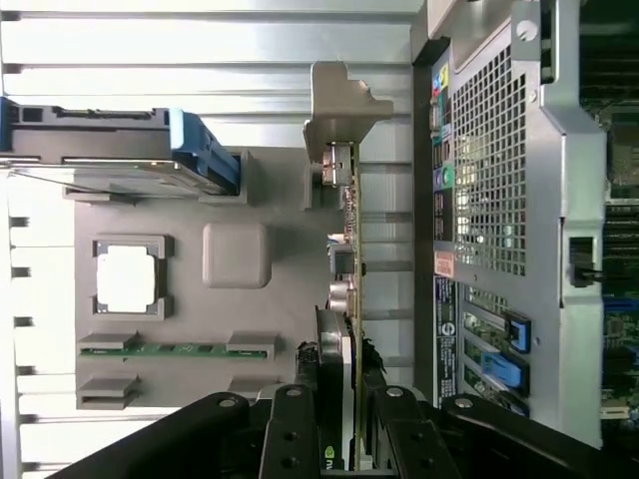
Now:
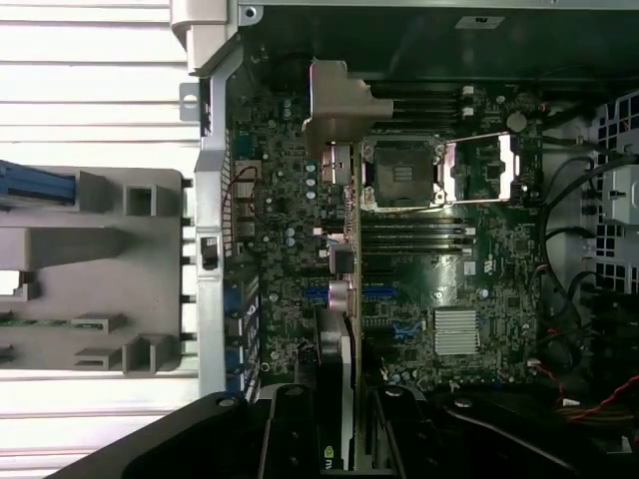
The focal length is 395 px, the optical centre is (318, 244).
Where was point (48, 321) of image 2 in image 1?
[189, 347]
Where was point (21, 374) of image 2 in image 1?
[146, 413]
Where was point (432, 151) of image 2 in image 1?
out of view
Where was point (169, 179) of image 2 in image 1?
hidden
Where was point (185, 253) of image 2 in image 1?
hidden
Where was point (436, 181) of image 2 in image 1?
out of view
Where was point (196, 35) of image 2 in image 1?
out of view
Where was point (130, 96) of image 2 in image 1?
[290, 57]
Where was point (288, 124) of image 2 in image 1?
hidden
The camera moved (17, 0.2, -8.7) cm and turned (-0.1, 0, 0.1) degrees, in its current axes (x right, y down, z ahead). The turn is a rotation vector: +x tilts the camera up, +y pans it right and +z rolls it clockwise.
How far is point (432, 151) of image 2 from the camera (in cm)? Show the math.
Match in image 1: out of view, so can't triangulate
Depth ~ 38.7 cm
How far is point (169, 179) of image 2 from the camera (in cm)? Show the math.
Match in image 1: hidden, so can't triangulate
Depth ~ 39.9 cm
